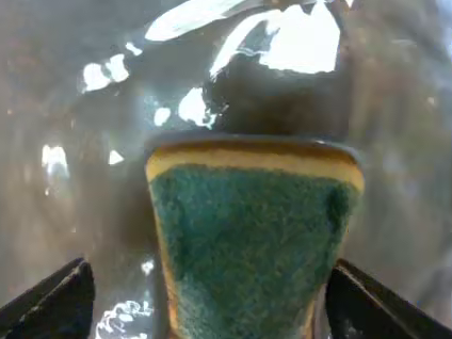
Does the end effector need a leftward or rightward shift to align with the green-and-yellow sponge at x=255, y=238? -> right
